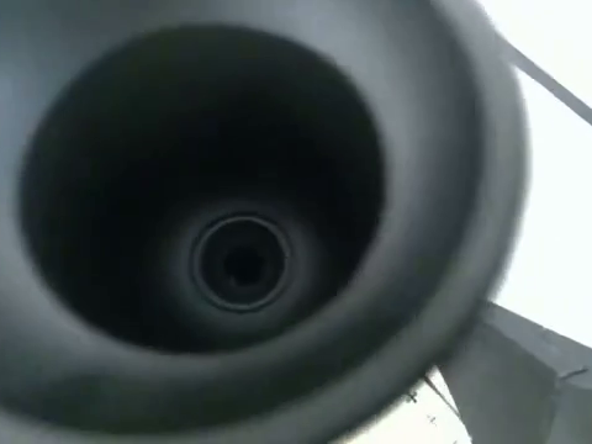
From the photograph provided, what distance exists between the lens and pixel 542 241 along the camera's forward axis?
31.0 cm

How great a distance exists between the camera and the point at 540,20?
358 millimetres

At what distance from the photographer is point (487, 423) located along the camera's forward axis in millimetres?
77

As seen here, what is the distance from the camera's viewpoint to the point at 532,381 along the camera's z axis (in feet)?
0.212

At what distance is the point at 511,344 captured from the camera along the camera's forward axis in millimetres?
70

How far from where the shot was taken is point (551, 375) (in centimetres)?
6.0
